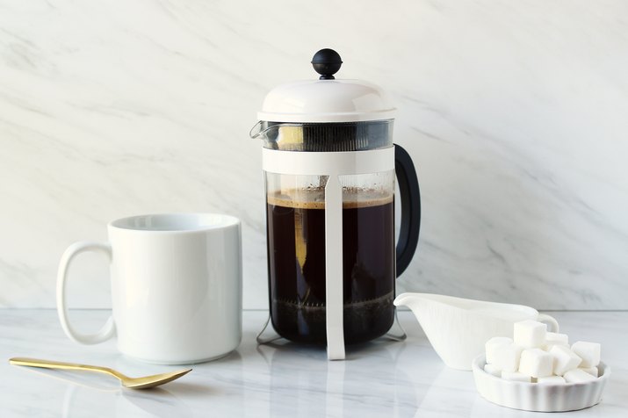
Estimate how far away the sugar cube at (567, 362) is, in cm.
89.8
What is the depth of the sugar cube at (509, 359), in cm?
90.9
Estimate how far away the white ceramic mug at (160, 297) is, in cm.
98.4
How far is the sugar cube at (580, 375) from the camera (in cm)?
89.7
